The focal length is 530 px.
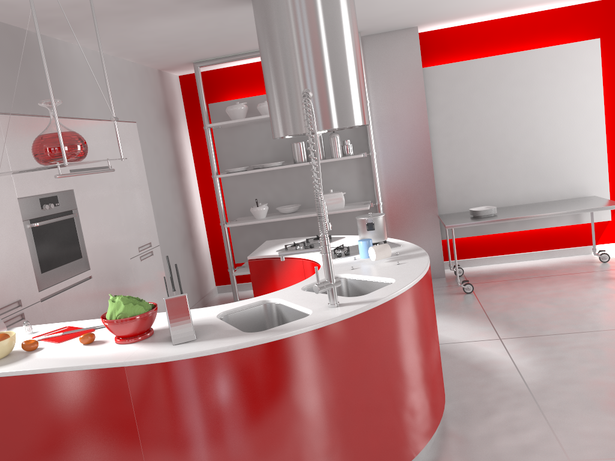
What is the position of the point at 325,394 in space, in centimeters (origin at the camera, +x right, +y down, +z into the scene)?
(7, 65, 211)

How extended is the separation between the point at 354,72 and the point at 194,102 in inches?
131

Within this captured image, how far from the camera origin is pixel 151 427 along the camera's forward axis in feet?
6.56

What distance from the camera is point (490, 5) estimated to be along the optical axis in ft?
15.9

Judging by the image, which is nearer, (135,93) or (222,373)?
(222,373)

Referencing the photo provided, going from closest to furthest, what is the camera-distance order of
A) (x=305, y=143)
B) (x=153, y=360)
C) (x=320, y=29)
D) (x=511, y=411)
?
(x=153, y=360) → (x=511, y=411) → (x=320, y=29) → (x=305, y=143)

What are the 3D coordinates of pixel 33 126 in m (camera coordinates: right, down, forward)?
(-1.79, -0.68, 3.48)

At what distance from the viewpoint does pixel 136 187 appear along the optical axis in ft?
15.7

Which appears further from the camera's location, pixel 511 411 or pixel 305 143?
pixel 305 143

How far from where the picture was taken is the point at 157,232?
5.08 m

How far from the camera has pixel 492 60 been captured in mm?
5330

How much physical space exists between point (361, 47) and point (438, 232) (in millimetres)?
2041

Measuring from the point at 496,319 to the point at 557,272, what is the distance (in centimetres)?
144

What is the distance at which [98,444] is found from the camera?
2043 millimetres

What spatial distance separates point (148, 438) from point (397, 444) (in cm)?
106

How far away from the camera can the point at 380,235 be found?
3.31 meters

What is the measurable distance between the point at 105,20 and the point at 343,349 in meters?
2.82

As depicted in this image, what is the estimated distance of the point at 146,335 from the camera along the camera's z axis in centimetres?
220

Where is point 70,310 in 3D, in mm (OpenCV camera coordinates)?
(-1616, 543, 3632)

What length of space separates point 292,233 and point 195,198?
1.23 metres

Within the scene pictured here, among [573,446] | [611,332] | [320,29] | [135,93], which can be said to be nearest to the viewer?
[573,446]

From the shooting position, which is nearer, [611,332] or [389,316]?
[389,316]

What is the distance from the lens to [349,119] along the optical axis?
10.6 feet
